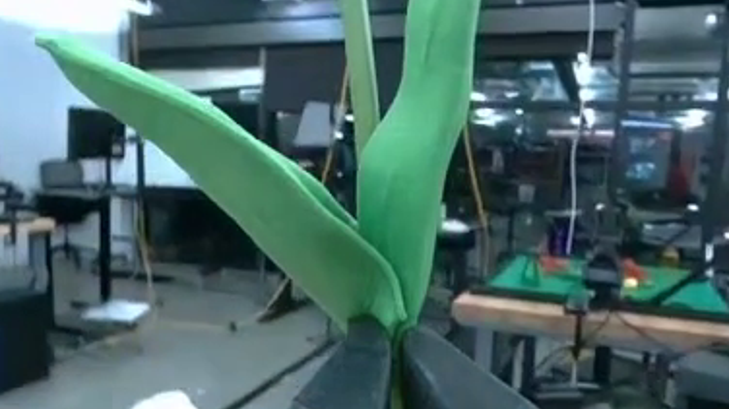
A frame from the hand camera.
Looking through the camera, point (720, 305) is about 1.89 meters away.
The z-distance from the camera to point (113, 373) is 3.50 meters.
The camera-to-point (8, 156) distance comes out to 4.87 meters.
